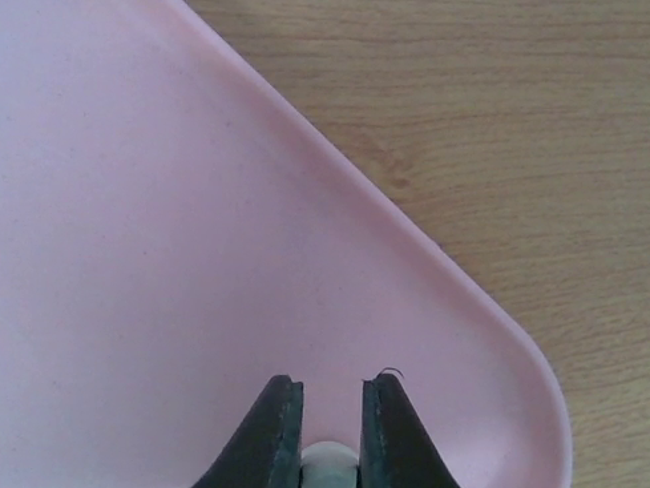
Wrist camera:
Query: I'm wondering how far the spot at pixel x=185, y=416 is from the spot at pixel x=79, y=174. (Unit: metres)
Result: 0.058 m
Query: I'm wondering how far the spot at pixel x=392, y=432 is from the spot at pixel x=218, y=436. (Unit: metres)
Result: 0.056 m
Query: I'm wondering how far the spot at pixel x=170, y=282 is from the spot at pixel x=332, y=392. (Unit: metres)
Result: 0.043 m
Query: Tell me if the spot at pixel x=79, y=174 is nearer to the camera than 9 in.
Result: yes
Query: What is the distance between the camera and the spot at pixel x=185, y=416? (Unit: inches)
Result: 4.4 in
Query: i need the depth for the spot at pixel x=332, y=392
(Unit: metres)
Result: 0.118 m
